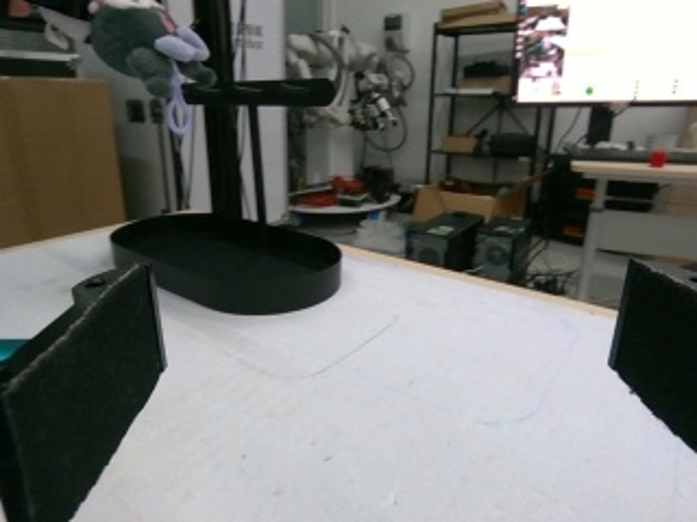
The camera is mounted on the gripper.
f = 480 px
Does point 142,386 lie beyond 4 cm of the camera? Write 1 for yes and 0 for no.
1
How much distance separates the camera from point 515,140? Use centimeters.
Looks like 285.7 cm.
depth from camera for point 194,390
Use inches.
Looks like 12.1 in.
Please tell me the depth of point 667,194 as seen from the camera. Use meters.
Looks like 2.187 m.
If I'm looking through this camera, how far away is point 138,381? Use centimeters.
Estimated at 8.3 cm.
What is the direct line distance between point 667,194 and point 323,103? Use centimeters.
It comes to 229.7 cm.
